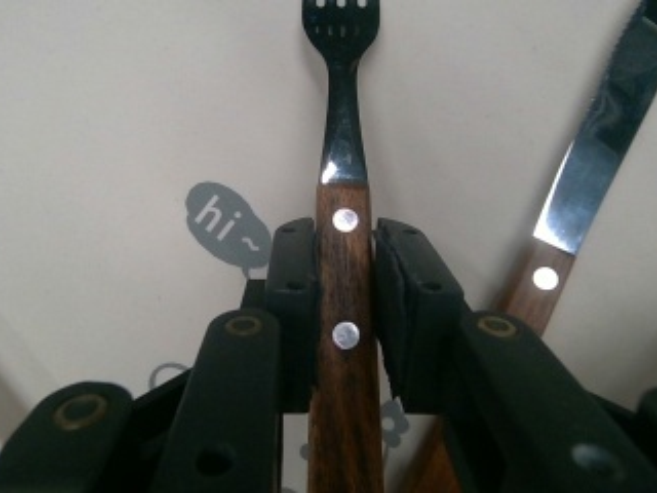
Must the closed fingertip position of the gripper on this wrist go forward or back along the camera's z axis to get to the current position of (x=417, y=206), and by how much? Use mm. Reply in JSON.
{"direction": "forward", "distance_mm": 18}

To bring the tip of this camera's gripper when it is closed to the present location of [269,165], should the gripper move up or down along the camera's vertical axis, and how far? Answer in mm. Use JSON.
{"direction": "up", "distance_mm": 31}

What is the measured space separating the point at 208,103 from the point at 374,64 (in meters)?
0.052

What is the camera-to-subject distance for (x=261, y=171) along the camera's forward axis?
133mm

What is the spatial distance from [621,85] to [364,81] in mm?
72

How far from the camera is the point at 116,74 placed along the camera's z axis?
139 millimetres

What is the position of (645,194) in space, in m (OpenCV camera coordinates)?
(0.089, -0.015, 0.129)

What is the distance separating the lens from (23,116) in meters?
0.138

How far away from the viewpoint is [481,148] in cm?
13.2

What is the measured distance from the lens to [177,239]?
132 millimetres

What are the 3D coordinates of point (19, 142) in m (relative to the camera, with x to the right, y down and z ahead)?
(-0.098, -0.033, 0.137)

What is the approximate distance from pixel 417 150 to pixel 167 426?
100mm

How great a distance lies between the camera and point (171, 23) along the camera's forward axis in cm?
14.1

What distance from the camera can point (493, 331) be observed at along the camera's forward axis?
71 millimetres

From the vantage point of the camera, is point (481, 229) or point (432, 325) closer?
point (432, 325)

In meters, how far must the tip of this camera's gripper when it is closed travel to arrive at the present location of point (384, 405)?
0.037

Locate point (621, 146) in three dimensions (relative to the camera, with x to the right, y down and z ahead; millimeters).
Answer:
(81, -28, 126)

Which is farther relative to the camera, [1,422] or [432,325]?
[1,422]

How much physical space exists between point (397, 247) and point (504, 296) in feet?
0.159

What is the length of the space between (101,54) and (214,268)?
80 millimetres

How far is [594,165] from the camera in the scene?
0.126 metres

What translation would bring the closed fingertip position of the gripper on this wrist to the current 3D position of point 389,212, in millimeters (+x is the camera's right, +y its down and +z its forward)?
(14, -16, 18)

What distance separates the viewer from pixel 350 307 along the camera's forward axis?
0.092 metres

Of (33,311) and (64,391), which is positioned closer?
(64,391)
